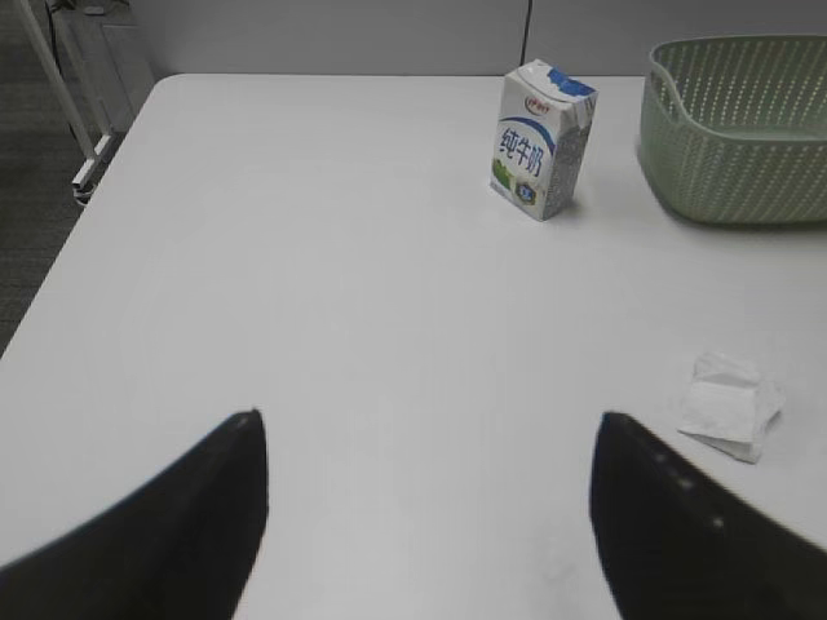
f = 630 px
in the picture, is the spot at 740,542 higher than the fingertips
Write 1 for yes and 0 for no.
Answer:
0
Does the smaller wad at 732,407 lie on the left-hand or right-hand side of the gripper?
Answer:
right
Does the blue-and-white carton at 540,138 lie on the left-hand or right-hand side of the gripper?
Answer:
right
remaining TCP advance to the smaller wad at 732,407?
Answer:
about 9 inches
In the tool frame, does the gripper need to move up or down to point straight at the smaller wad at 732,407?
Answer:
down
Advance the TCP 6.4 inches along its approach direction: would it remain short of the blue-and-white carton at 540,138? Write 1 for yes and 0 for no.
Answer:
1
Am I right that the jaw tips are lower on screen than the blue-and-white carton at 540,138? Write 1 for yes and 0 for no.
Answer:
1
